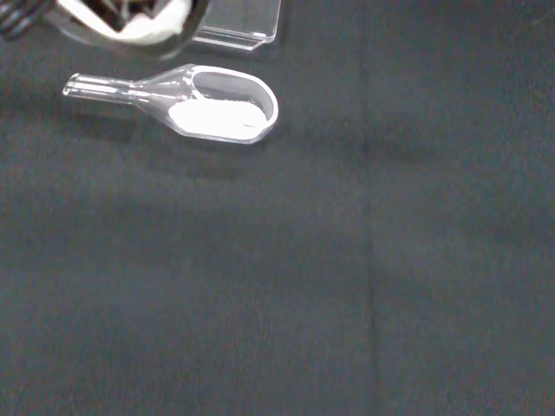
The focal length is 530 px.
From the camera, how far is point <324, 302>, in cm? 24.1 centimetres
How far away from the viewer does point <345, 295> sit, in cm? 24.4 centimetres
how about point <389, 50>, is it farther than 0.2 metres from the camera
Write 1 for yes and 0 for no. 1
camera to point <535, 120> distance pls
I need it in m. 0.311 metres
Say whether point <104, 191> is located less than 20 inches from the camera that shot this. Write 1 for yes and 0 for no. 1
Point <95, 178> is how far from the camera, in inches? 10.0 inches
